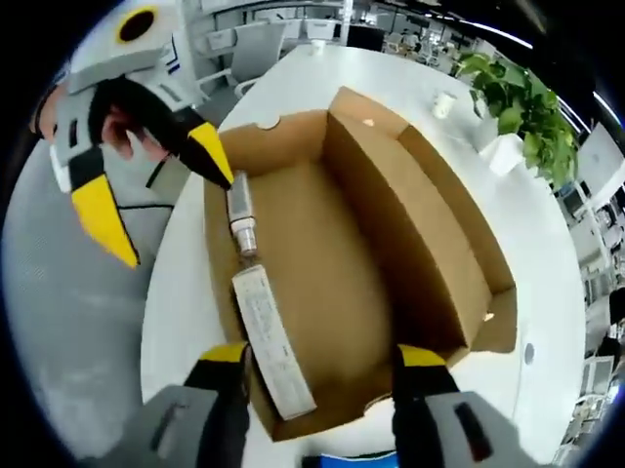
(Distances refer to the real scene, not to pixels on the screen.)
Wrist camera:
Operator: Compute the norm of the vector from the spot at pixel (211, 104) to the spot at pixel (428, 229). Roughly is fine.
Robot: About 144 centimetres
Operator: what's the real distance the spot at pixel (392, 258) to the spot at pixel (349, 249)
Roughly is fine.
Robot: About 5 centimetres
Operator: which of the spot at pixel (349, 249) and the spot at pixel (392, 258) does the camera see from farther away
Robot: The spot at pixel (349, 249)
